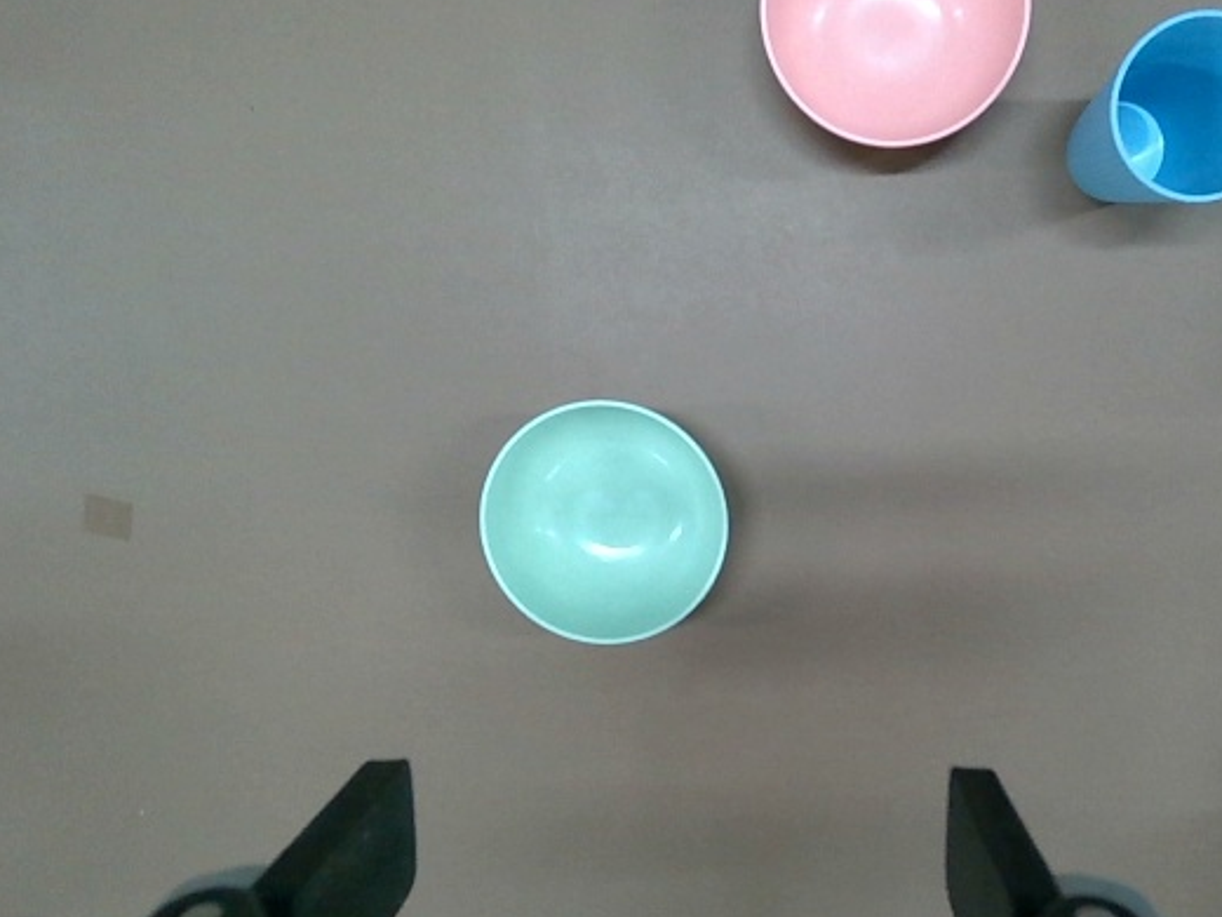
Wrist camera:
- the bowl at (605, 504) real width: 13.6 cm.
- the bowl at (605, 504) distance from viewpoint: 53.9 cm.
